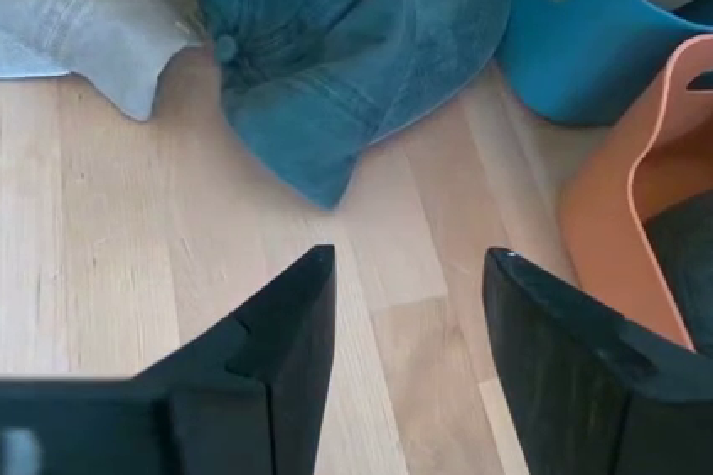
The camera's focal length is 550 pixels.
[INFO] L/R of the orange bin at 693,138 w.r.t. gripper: right
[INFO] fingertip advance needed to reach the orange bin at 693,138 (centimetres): 24.7
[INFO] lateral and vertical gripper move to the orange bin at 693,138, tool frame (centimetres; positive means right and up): (20.4, -3.8)
